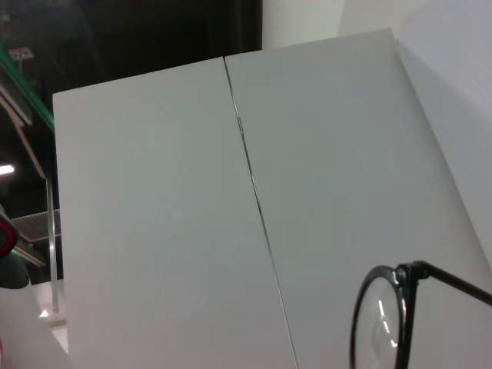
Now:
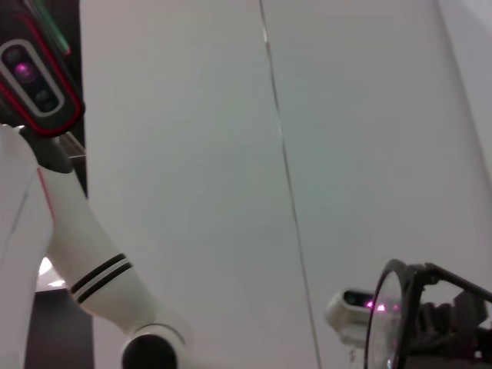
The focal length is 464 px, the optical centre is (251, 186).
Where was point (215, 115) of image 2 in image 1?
[191, 195]
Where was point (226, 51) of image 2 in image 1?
[197, 131]
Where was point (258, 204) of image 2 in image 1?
[241, 284]
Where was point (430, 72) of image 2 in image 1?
[401, 132]
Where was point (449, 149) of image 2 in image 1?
[431, 208]
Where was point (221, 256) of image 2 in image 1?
[206, 344]
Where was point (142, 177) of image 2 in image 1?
[119, 267]
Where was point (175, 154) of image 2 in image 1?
[152, 238]
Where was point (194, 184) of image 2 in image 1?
[173, 268]
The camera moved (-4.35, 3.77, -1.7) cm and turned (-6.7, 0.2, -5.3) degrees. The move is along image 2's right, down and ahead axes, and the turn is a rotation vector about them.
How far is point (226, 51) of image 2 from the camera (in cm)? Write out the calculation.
Same point in image 1: (197, 131)
Lens distortion: small
Corrected for the turn = (197, 131) rotated by (6.7, -0.2, 5.3) degrees = (202, 70)
Shift in x = 202 − 226 = -24 px
Pixels from centre = 202 − 251 = -49 px
Depth = (focal length × move right − pixels from centre × move ahead) / shift = (464 × (-4.35) − (-49) × (-1.7)) / (-24) = (-2018.4 − 83.3) / (-24) = -2101.7 / (-24) = 87.6 cm
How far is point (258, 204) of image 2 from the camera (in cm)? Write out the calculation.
Same point in image 1: (241, 284)
Lens distortion: small
Corrected for the turn = (241, 284) rotated by (6.7, -0.2, 5.3) degrees = (233, 227)
Shift in x = 233 − 258 = -25 px
Pixels from centre = 233 − 251 = -18 px
Depth = (focal length × move right − pixels from centre × move ahead) / shift = (464 × (-4.35) − (-18) × (-1.7)) / (-25) = (-2018.4 − 30.6) / (-25) = -2049 / (-25) = 82.0 cm
